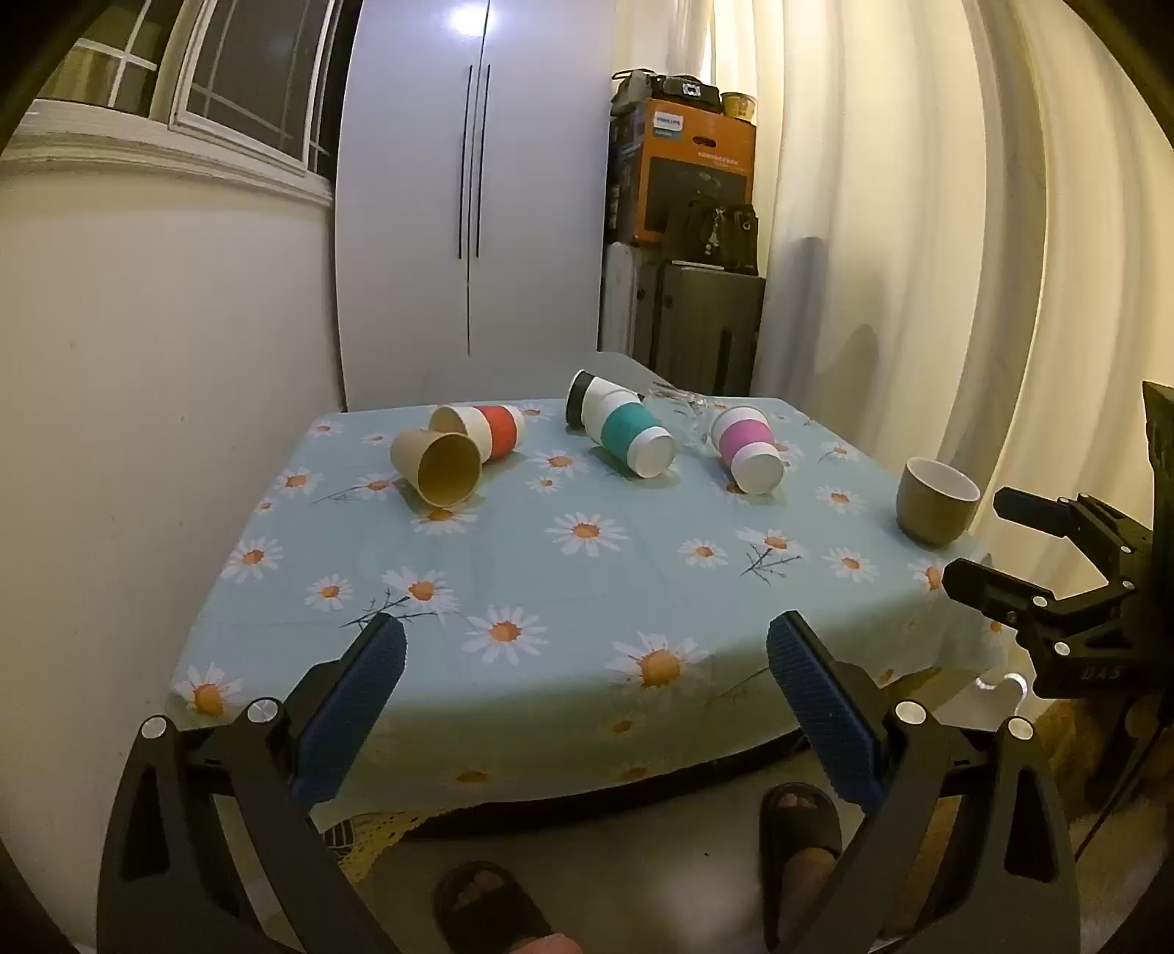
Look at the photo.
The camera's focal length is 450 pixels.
Assess: is the teal-banded cup at 621,425 narrow enough for a finger spread of 100 mm? (Y/N)
Y
which way does the teal-banded cup at 621,425 need to move to get to the brown cup at 939,498? left or right?
right
